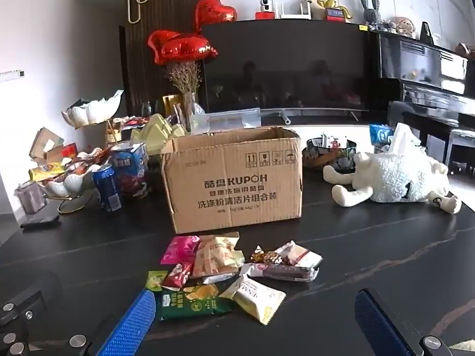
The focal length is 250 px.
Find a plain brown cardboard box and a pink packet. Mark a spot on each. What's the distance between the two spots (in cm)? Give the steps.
Plain brown cardboard box: at (236, 182), depth ≈ 40.9 cm
Pink packet: at (178, 250), depth ≈ 36.3 cm
Difference in the image plane ≈ 13.5 cm
Depth difference = 40.9 - 36.3 = 4.6 cm
Distance = √(difference in the image plane² + depth difference²) = √(13.5² + 4.6²) = 14.3 cm
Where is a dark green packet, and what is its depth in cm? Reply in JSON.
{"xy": [193, 306], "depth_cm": 28.5}
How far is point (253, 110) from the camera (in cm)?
65.7
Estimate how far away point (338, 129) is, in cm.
151.1
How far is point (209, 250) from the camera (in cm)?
34.5
